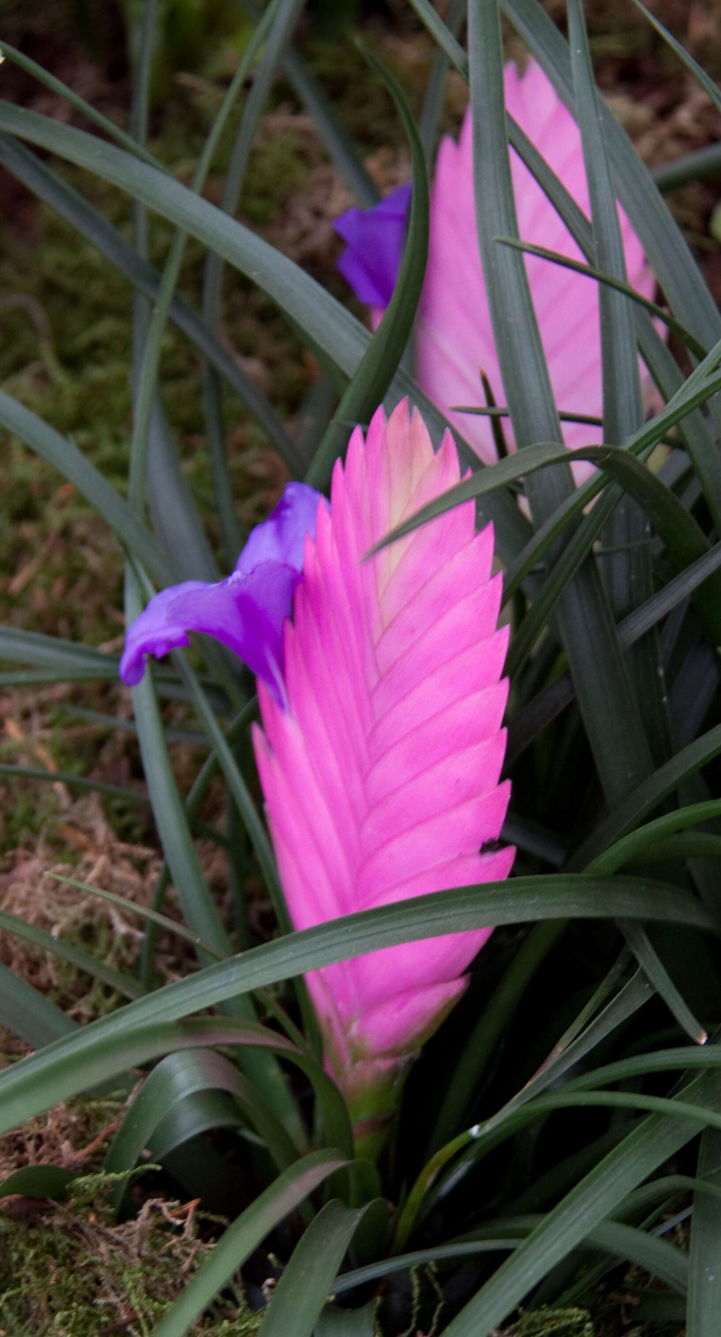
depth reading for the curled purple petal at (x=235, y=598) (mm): 264
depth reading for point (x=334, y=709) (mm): 265
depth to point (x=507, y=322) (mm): 285
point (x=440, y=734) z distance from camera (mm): 255
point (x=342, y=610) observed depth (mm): 258
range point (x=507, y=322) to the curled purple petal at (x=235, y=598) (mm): 78
